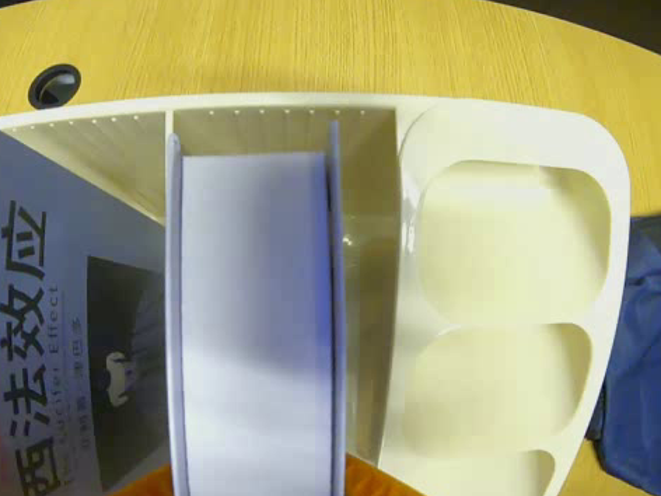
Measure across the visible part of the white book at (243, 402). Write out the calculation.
Actual size ≈ 4.0 cm
Edges: (170, 404), (343, 400)
Size in the image = √((343 − 170)² + (404 − 400)²) = 173 px
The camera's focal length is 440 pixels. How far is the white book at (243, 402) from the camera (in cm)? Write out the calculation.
Depth = focal length × actual size / size in the image = 440 × 4.0 / 173 = 10.2 cm
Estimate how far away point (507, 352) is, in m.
0.145
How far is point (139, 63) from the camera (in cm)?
32.9
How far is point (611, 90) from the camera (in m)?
0.319
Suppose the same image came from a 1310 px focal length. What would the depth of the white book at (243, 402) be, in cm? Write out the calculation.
Depth = focal length × actual size / size in the image = 1310 × 4.0 / 173 = 30.3 cm
